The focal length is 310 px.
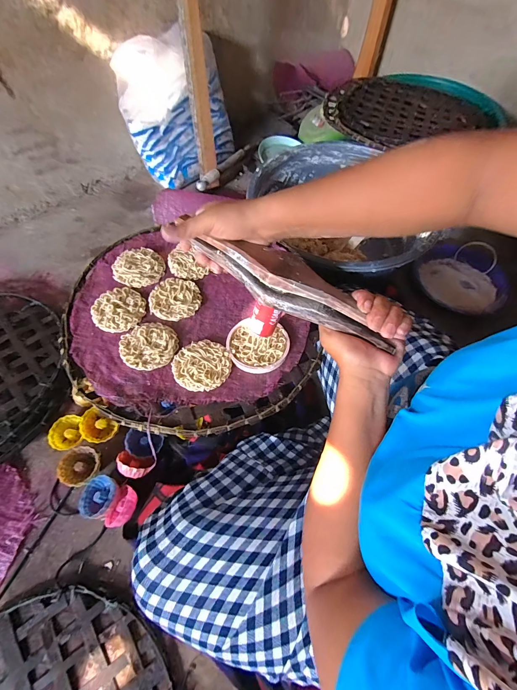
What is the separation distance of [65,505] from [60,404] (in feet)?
0.597

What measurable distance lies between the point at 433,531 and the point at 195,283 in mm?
428

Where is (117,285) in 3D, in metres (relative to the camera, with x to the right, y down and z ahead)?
(-0.226, -0.096, 0.494)

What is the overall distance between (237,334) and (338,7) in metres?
1.271

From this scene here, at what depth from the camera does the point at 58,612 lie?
453 millimetres

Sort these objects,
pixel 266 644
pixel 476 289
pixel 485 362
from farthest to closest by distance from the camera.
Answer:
pixel 476 289, pixel 266 644, pixel 485 362

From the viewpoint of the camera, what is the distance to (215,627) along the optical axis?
34.0 centimetres

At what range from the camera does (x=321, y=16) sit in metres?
1.006

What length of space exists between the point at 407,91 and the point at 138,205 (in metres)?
0.842

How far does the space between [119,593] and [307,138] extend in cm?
125.7

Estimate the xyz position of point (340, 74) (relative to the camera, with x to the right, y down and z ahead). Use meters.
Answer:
(0.294, -0.973, 1.109)

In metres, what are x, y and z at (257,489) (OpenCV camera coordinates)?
(-0.002, 0.199, 0.424)

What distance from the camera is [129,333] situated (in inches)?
17.73

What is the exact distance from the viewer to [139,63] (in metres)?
0.731

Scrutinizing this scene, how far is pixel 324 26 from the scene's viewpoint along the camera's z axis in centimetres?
102.9

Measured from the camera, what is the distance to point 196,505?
408mm

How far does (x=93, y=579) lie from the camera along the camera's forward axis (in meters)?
0.473

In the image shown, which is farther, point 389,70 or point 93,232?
point 389,70

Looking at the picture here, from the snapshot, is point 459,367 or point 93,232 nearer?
point 459,367

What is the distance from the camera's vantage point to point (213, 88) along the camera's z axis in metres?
0.831

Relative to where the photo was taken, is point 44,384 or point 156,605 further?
point 44,384

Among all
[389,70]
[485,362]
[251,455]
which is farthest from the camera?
[389,70]

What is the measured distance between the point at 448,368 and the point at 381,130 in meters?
0.758
